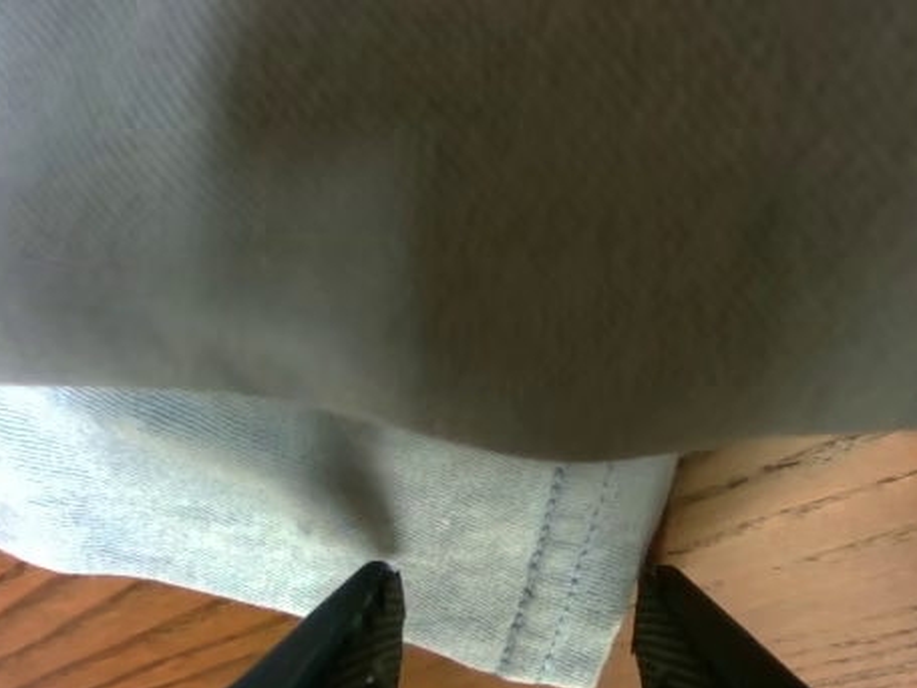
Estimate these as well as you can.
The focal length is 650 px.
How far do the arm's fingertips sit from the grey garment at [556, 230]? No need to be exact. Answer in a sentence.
From the fingertips, the distance to the grey garment at [556, 230] comes to 0.06 metres.
